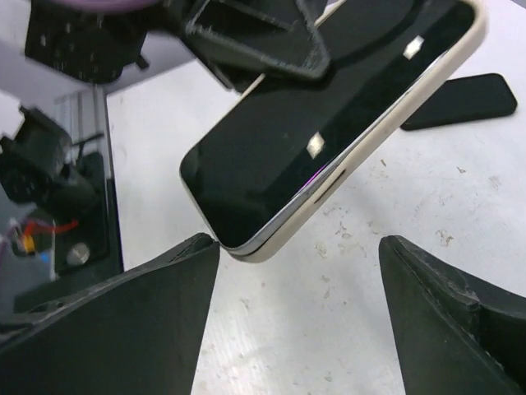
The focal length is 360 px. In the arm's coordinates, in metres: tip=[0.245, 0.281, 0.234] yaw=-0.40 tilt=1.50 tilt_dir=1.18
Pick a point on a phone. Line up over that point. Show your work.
Phone: at (304, 140)
Spot straight below the gripper: (297, 240)
Gap right in the picture: about 0.008 m
Gap up in the picture: about 0.036 m
Picture right, in the arm's axes = (cos(yaw), sin(yaw)) = (cos(-0.40), sin(-0.40)) = (0.921, -0.389)
Picture up, in the arm's axes = (-sin(yaw), cos(yaw)) = (0.389, 0.921)
Move = gap right * picture right + gap up * picture up = 0.008 * (0.921, -0.389) + 0.036 * (0.389, 0.921) = (0.021, 0.030) m
Target = tip + move = (0.245, 0.281) + (0.021, 0.030) = (0.266, 0.311) m
Distance to move = sqrt(0.021^2 + 0.030^2) = 0.037 m
Lined up already (within 0.02 m)? 0.037 >= 0.02, so no
